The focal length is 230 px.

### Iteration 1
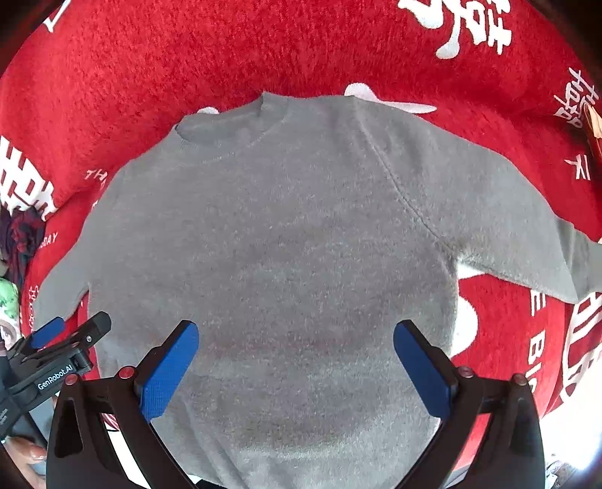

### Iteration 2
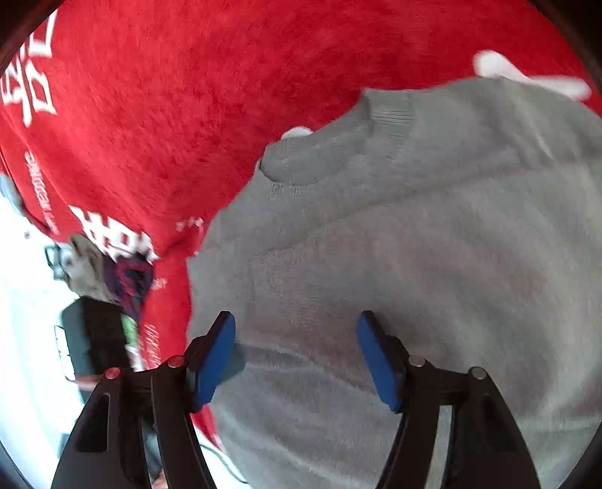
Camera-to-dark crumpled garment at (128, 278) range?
551 millimeters
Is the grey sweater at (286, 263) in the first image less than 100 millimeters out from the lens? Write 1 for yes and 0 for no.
0
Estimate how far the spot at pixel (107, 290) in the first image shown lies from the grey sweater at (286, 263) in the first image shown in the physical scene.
232 millimeters
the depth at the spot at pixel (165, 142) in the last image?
163 millimeters
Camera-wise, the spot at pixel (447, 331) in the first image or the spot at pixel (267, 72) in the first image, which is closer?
The spot at pixel (447, 331) in the first image
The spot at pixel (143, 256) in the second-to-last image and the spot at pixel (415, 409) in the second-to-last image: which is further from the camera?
The spot at pixel (143, 256) in the second-to-last image
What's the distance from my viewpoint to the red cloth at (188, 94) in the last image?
121 millimeters
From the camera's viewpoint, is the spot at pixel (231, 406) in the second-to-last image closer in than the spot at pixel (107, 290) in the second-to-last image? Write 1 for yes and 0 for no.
1
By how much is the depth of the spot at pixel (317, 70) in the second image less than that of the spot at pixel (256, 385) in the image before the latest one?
48 millimeters
